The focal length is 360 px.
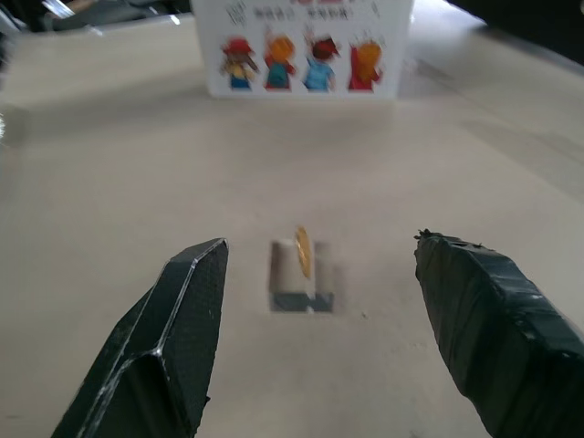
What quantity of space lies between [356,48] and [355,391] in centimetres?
23.8

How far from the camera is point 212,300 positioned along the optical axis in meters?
0.09

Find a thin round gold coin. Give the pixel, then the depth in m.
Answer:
(303, 252), 0.173 m

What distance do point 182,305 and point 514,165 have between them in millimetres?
248

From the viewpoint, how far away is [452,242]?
0.09m

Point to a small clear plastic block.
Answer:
(301, 288)

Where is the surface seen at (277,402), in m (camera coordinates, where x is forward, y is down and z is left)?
(0.133, 0.068, 0.003)

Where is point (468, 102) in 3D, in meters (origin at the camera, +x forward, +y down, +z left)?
(0.295, -0.097, -0.152)

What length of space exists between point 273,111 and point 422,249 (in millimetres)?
222

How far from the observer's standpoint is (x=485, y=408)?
0.07m

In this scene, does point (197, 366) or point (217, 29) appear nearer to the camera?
point (197, 366)

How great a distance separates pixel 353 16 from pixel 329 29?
0.02 metres

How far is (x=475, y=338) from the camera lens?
7.2 centimetres

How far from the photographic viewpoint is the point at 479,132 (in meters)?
0.27

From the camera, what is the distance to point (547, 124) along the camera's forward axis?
270mm

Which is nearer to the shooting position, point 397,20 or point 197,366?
point 197,366

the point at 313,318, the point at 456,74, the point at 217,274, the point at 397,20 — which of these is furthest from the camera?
the point at 456,74

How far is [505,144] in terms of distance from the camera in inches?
10.04

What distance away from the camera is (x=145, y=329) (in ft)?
0.21
